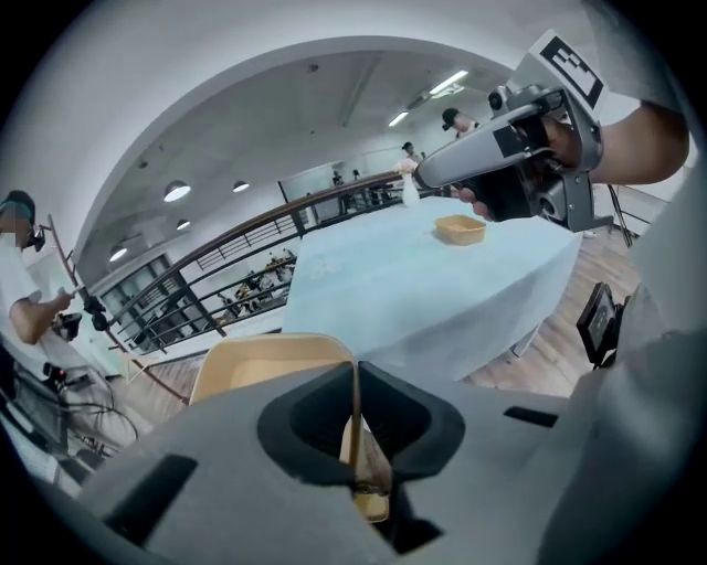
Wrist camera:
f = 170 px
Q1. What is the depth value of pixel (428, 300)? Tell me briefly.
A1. Pixel (428, 300) sits 284 millimeters from the camera.

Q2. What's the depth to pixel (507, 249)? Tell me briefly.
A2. The distance from the camera to pixel (507, 249) is 333 millimeters.

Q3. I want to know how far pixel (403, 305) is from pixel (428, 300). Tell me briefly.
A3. A string stretched from pixel (403, 305) to pixel (428, 300) would measure 45 millimeters.

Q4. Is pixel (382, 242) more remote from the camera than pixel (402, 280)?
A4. yes

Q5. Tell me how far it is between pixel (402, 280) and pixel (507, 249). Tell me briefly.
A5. Measured in 3D, the distance from pixel (402, 280) to pixel (507, 249) is 296 millimeters.

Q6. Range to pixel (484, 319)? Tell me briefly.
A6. The range from the camera to pixel (484, 319) is 253 millimeters.

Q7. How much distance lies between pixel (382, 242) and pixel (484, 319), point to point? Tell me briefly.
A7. As the crow flies, pixel (382, 242) to pixel (484, 319) is 405 millimeters.

